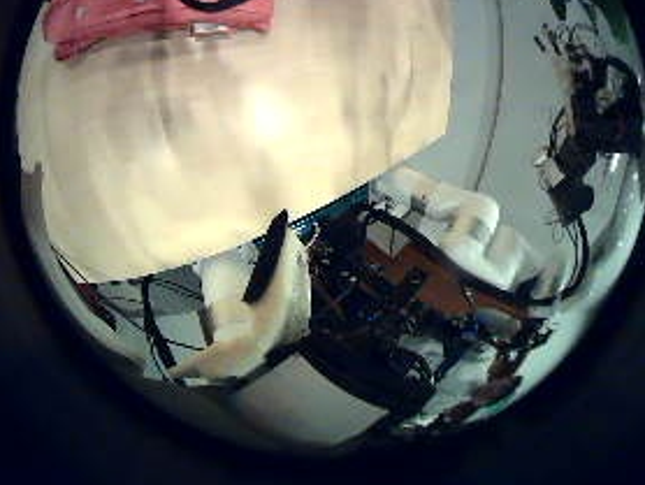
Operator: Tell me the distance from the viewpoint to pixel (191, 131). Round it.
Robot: 6 in
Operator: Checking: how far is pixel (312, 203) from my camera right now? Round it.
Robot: 13 in
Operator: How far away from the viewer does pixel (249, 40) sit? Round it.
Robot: 4 in
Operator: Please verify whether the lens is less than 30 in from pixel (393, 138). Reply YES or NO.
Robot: YES
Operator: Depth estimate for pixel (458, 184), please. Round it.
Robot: 39 in
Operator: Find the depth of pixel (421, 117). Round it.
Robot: 14 in
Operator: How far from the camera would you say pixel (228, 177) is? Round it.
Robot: 8 in
